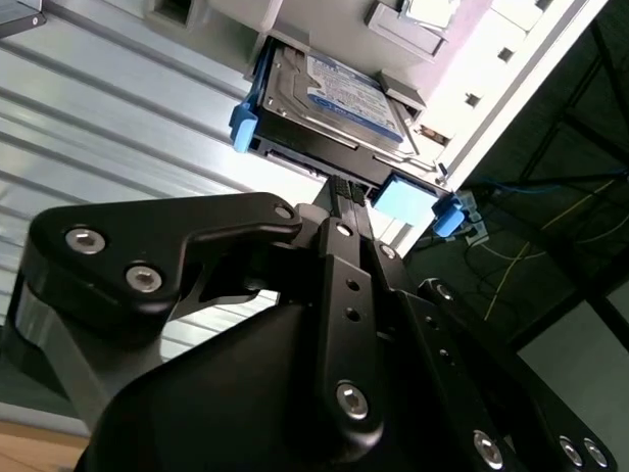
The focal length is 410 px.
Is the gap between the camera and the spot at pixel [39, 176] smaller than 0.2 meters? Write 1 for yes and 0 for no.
0

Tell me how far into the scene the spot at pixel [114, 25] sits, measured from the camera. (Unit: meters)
0.289 meters

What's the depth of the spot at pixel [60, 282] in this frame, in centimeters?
6.7 centimeters

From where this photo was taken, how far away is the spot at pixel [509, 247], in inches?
57.6 inches

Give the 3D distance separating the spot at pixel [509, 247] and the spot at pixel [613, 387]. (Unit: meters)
0.585 meters

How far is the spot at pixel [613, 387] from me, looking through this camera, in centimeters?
138.2 centimeters

